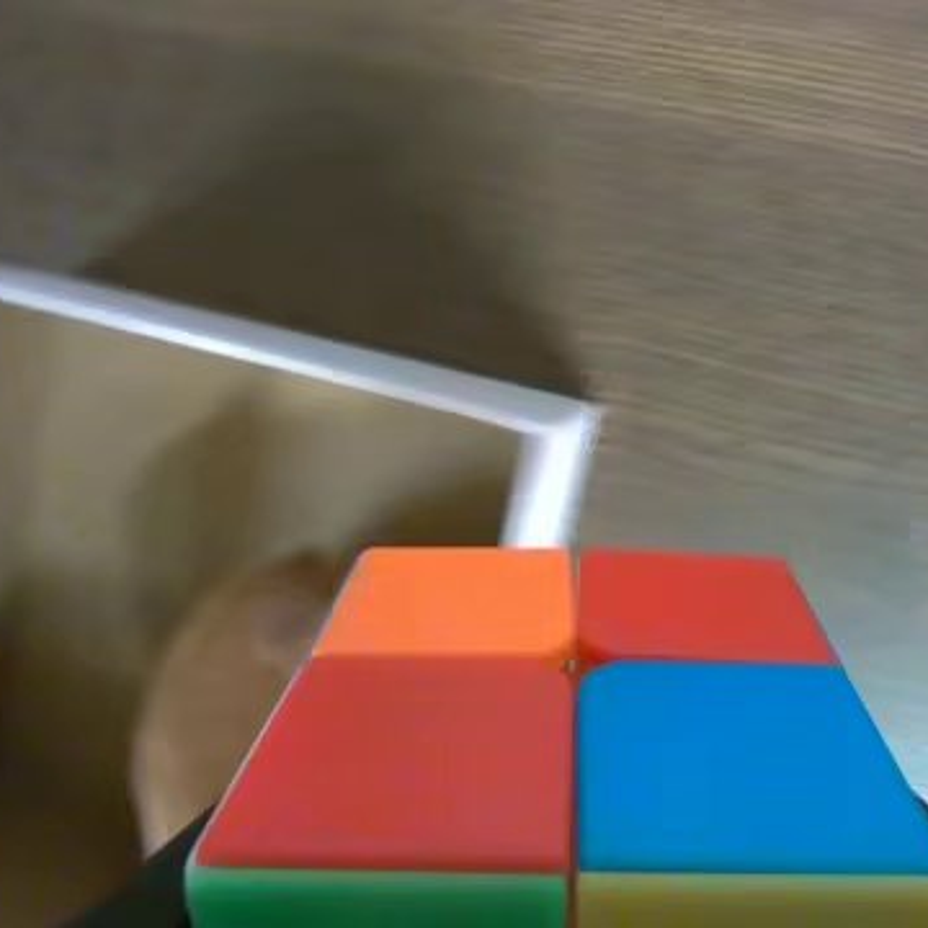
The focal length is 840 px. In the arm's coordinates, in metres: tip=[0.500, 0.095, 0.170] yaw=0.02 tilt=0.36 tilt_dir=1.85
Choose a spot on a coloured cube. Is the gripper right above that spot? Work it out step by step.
Coloured cube: pixel (674, 607)
Where the gripper would land: (625, 523)
Gap right in the image ≈ 0.011 m
Gap up in the image ≈ 0.021 m (as if seen from straight overhead; perspective puts the point's pixel below the landing spot)
Image right, in the arm's axes = (cos(yaw), sin(yaw)) = (cos(0.02), sin(0.02)) = (1.000, 0.020)
Image up, in the arm's axes = (-sin(yaw), cos(yaw)) = (-0.020, 1.000)
Move = gap right * image right + gap up * image up = 0.011 * (1.000, 0.020) + 0.021 * (-0.020, 1.000) = (0.011, 0.021) m
New position = tip + move = (0.500, 0.095) + (0.011, 0.021) = (0.511, 0.116) m
Distance to move = sqrt(0.011^2 + 0.021^2) = 0.024 m
Lined up (within 0.02 m)? 0.024 >= 0.02, so no
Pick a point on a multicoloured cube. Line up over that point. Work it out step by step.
Multicoloured cube: pixel (565, 738)
Where the gripper would land: (625, 523)
Gap right in the image ≈ 0.002 m
Gap up in the image ≈ 0.016 m (as if seen from straight overhead; perspective puts the point's pixel below the landing spot)
Image right, in the arm's axes = (cos(yaw), sin(yaw)) = (cos(0.02), sin(0.02)) = (1.000, 0.020)
Image up, in the arm's axes = (-sin(yaw), cos(yaw)) = (-0.020, 1.000)
Move = gap right * image right + gap up * image up = 0.002 * (1.000, 0.020) + 0.016 * (-0.020, 1.000) = (0.002, 0.016) m
New position = tip + move = (0.500, 0.095) + (0.002, 0.016) = (0.502, 0.111) m
Distance to move = sqrt(0.002^2 + 0.016^2) = 0.016 m
Already lined up (within 0.02 m)? 0.016 < 0.02, so yes
